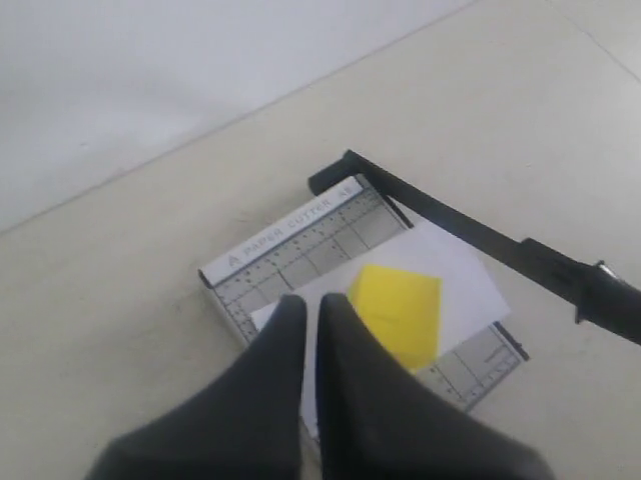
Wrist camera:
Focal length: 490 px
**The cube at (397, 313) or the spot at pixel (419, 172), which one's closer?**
That's the cube at (397, 313).

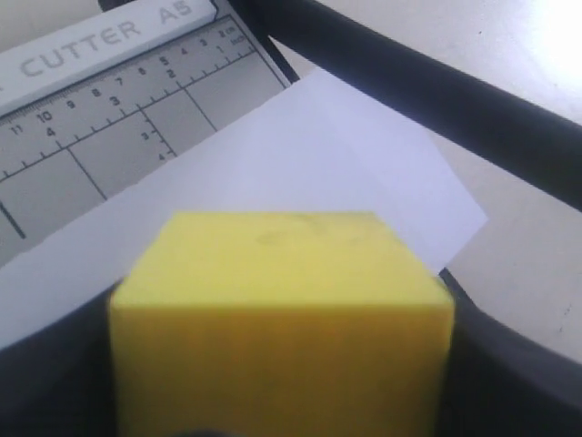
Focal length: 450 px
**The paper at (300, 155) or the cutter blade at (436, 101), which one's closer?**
That's the cutter blade.

